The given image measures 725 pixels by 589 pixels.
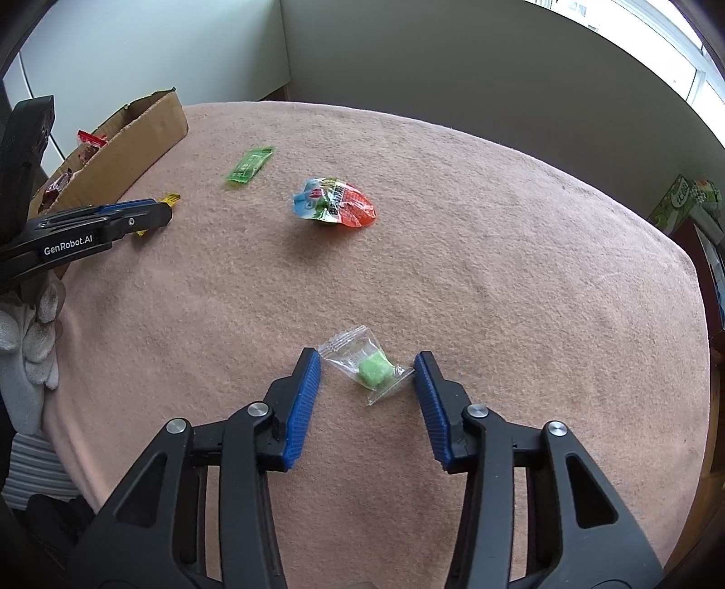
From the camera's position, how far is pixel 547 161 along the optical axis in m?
0.538

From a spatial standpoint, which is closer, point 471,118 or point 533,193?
point 533,193

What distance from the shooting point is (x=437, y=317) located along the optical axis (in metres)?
0.134

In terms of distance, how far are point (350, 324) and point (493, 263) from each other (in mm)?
89

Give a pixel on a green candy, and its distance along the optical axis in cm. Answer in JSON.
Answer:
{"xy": [369, 368], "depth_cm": 11.8}

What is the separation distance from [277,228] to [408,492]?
0.159 m

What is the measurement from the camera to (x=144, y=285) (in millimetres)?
145

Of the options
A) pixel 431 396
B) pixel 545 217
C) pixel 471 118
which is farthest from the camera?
pixel 471 118

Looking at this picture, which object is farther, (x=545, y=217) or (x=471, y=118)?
(x=471, y=118)

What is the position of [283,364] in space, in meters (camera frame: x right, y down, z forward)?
(-0.037, 0.036, 0.123)

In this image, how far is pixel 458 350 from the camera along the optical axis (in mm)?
125

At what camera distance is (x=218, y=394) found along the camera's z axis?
0.113 metres

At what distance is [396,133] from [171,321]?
22.5cm

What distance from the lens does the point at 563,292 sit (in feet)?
0.456

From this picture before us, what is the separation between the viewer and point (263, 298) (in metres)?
0.141

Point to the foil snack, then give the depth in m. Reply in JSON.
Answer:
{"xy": [333, 202], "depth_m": 0.151}

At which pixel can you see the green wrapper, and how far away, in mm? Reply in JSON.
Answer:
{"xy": [250, 164], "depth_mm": 196}

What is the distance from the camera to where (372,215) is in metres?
0.164

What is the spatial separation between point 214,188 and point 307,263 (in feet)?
0.380

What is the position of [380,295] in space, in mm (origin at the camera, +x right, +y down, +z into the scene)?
(8, 5, 141)

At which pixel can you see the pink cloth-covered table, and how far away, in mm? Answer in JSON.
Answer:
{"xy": [453, 272], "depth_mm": 147}
